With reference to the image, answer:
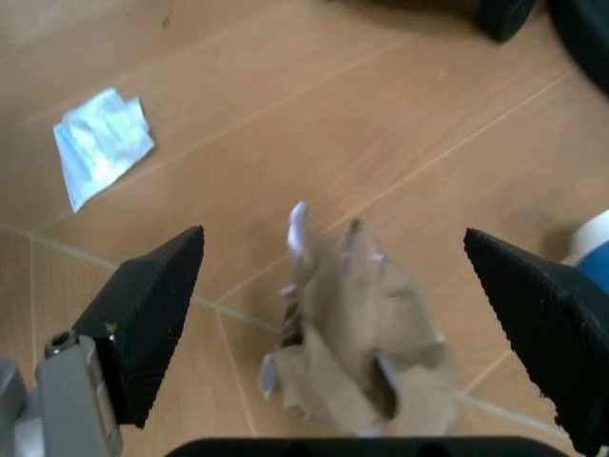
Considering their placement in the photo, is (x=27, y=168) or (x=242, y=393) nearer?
(x=242, y=393)

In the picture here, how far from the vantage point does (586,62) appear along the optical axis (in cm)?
32.8

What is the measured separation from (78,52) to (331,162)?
0.375 m

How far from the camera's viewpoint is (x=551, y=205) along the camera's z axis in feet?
0.938

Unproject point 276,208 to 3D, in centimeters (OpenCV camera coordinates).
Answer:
(-2.4, -1.7, 29.8)

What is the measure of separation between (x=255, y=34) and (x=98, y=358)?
1.346ft

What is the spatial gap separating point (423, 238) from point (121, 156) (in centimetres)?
31.8

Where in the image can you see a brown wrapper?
(366, 358)

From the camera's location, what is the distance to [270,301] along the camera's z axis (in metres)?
0.261

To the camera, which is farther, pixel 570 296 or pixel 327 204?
pixel 327 204

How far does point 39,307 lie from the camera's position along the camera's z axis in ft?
0.871

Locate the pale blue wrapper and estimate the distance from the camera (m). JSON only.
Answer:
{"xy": [101, 144], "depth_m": 0.339}

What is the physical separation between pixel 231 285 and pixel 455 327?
0.609 feet

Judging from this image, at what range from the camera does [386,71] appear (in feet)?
1.221

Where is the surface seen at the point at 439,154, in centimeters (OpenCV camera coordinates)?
(14.2, -5.9, 31.6)

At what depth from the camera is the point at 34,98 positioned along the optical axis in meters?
0.383

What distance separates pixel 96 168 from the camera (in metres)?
0.327

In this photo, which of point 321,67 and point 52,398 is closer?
point 52,398

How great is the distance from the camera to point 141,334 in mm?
79
